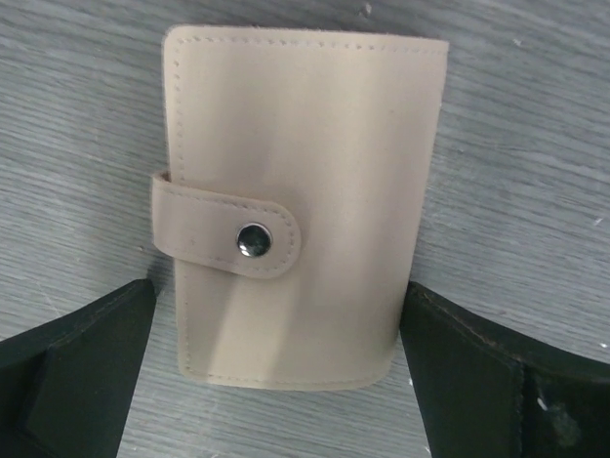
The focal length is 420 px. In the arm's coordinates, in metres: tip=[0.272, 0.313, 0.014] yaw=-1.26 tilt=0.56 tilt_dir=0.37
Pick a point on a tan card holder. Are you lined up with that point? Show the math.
Tan card holder: at (302, 146)
Spot straight below the gripper: (272, 290)
Error right in the image ≈ 0.009 m
Error up in the image ≈ 0.052 m
Image right, in the arm's axes = (cos(yaw), sin(yaw)) = (cos(-1.26), sin(-1.26)) = (0.306, -0.952)
Image up, in the arm's axes = (-sin(yaw), cos(yaw)) = (0.952, 0.306)
Move = error right × image right + error up × image up = 0.009 × (0.306, -0.952) + 0.052 × (0.952, 0.306) = (0.052, 0.007) m
Goal = tip + move = (0.272, 0.313) + (0.052, 0.007) = (0.324, 0.320) m
Length of the move = √(0.052² + 0.007²) = 0.052 m
Lined up (within 0.02 m)? 0.052 ≥ 0.02, so no
